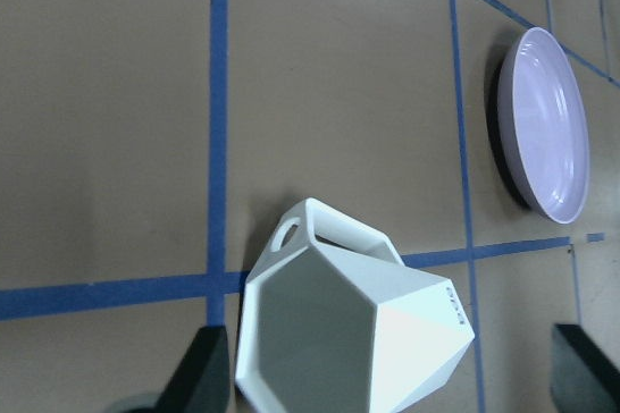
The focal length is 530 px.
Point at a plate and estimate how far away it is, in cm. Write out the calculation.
Position in the image: (543, 124)
Edges: (530, 28), (554, 220)
Size in the image = √((554 - 530)² + (220 - 28)²) = 193 px
Physical size ≈ 19.1 cm
Distance from the camera = focal length · physical size / size in the image = 530 · 19.1 / 193 = 52.5 cm
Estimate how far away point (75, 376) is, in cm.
19.1
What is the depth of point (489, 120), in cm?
47.8
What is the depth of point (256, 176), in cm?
26.5
